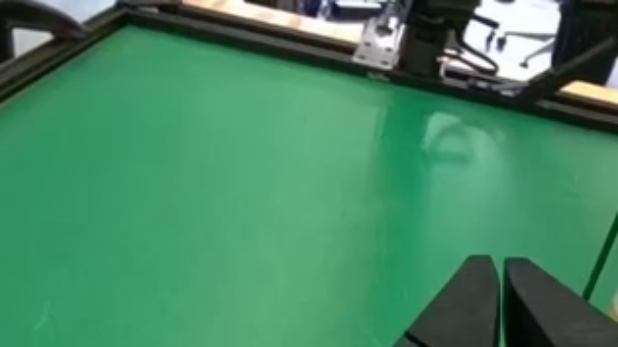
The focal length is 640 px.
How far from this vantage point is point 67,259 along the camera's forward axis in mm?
457

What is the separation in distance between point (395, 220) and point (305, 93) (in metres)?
0.255

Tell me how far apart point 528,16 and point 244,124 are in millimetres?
3398

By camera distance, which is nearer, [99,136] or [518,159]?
[99,136]

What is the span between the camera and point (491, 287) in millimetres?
88

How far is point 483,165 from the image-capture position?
2.165ft

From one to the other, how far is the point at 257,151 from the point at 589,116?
453 mm

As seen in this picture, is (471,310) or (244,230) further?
(244,230)

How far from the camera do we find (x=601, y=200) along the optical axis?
63.3cm

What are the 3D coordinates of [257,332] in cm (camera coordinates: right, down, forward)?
(-3.0, 10.0, 41.5)

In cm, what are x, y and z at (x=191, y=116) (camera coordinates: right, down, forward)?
(-11.1, -5.6, 66.0)

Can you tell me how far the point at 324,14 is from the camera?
300.2 cm

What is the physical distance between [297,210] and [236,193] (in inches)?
2.07

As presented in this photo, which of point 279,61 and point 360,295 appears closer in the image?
point 360,295

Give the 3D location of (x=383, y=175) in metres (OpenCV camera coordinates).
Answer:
(0.073, 0.002, 0.612)

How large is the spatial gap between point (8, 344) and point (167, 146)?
0.250 m

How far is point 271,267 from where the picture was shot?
1.557 feet

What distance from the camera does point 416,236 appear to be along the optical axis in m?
0.534

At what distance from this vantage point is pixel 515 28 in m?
3.548

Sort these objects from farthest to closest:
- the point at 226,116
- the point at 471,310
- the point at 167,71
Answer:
the point at 167,71
the point at 226,116
the point at 471,310

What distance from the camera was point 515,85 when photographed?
804 mm

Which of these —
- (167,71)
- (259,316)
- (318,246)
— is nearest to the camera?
(259,316)

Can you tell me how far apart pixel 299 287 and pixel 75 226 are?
0.164 meters
